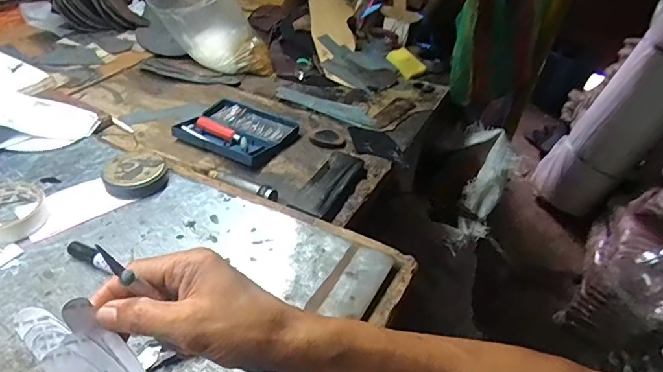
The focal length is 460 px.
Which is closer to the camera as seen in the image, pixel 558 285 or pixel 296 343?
pixel 296 343

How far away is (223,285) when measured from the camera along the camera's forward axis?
295mm

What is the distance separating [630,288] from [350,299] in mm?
1313

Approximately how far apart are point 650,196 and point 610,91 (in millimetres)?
477

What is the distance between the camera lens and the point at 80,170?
611mm

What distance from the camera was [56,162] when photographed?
62.0 centimetres

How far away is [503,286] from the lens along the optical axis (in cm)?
165.6

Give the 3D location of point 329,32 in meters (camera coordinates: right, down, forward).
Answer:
(-0.005, -0.343, 1.027)

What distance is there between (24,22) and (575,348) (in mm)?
1938

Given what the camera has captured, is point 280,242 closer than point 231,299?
No

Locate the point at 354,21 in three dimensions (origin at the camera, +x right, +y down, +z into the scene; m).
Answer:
(0.055, -0.397, 1.105)

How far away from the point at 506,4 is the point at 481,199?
41.5 cm

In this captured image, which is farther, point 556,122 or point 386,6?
point 556,122

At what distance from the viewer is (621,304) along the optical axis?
4.548 ft

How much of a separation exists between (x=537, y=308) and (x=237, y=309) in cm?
162.1

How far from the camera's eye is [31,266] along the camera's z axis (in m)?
0.480

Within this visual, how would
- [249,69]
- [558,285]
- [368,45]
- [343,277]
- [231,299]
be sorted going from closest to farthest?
[231,299]
[343,277]
[249,69]
[368,45]
[558,285]

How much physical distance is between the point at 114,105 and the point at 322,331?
663 millimetres

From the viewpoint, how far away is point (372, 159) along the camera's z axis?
71.1 centimetres

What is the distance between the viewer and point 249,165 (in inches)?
26.21

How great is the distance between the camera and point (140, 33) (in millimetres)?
1003

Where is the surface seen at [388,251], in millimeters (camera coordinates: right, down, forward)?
(62, 72, 506)

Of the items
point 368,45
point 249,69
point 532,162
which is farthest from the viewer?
point 532,162
